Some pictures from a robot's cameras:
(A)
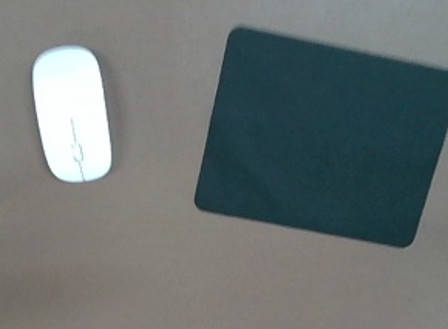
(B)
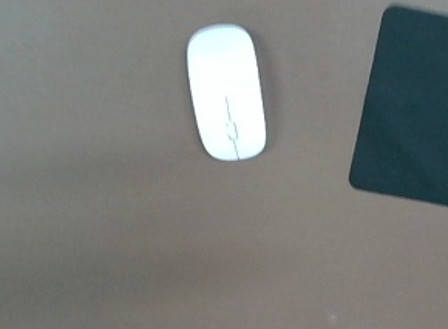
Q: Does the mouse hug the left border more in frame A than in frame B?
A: yes
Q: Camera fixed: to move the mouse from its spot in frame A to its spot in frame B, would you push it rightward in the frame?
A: yes
